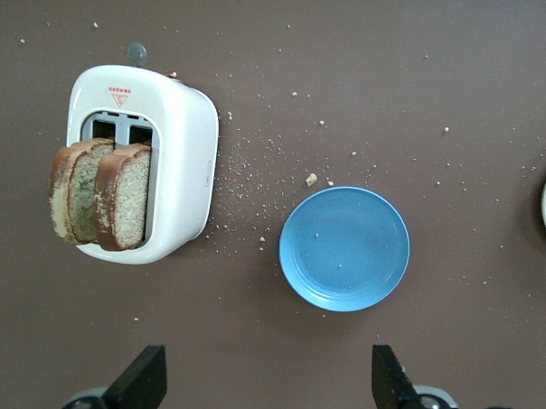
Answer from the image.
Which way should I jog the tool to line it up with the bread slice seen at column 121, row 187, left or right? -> left
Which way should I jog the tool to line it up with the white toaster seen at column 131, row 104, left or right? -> left
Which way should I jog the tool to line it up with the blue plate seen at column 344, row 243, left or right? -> right
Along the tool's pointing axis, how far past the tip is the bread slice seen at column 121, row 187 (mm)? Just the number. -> 175
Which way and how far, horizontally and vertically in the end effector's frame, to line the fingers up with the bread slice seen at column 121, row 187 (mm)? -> 153 left, 79 up
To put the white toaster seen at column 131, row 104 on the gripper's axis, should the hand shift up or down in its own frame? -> up
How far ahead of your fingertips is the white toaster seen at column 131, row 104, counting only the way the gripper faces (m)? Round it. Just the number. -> 0.22
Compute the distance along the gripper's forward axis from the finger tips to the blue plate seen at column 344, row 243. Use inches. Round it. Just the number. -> 15
